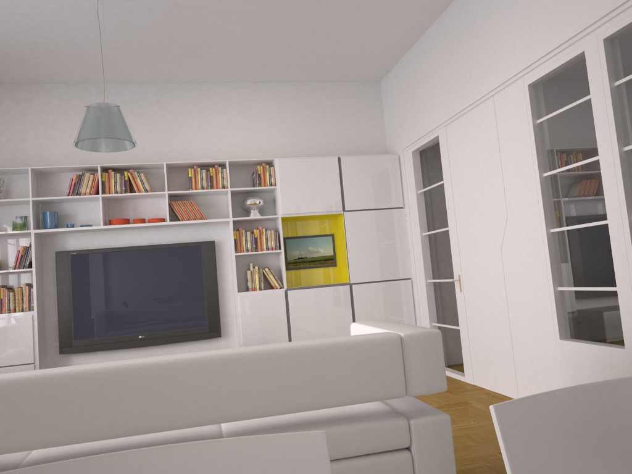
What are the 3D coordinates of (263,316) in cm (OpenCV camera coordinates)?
(-57, 98, 593)

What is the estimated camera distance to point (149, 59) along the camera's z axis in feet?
18.6

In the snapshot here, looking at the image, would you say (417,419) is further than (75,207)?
No

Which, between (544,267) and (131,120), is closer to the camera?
(544,267)

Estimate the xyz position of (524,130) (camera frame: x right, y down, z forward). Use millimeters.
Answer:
(1551, -705, 4063)

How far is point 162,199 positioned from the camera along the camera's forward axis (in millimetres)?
6132

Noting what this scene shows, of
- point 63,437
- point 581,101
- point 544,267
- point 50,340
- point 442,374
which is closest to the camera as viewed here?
point 63,437

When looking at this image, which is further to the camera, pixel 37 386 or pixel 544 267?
pixel 544 267

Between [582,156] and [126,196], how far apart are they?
441 cm

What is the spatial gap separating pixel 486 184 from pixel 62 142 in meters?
4.52

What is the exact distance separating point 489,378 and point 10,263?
489 centimetres

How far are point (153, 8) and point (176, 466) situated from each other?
469 centimetres

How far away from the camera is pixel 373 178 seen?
638cm

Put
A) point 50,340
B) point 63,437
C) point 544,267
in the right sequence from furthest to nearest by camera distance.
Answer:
point 50,340 > point 544,267 > point 63,437

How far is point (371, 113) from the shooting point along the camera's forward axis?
6879mm

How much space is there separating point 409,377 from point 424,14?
3999 mm

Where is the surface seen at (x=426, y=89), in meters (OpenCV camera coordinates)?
(1.14, -1.40, 5.66)

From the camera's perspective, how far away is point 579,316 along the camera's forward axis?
145 inches

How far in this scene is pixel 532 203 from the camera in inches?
159

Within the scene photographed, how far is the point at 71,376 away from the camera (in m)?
1.99

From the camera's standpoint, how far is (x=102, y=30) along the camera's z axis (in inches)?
196

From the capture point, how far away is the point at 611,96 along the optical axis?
323cm

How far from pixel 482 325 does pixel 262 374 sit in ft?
10.5
